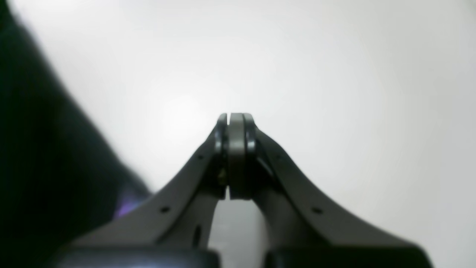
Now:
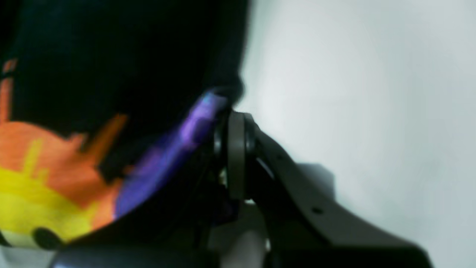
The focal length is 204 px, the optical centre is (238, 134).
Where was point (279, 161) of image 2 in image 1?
on the gripper
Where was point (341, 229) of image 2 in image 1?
on the gripper
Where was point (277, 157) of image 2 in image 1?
on the gripper
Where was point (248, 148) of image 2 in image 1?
on the gripper
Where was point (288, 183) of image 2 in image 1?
on the gripper
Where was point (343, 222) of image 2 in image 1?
on the gripper
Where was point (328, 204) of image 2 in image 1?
on the gripper
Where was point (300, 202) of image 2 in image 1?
on the gripper
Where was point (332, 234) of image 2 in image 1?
on the gripper
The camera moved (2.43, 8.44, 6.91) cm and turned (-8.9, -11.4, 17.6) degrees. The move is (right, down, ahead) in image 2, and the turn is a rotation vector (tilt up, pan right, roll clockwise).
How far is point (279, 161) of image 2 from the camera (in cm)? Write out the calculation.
In image 1: it moves with the camera, so can't triangulate
Depth: about 7.9 cm
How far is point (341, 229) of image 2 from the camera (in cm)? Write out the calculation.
In image 1: it moves with the camera, so can't triangulate
Depth: about 5.0 cm
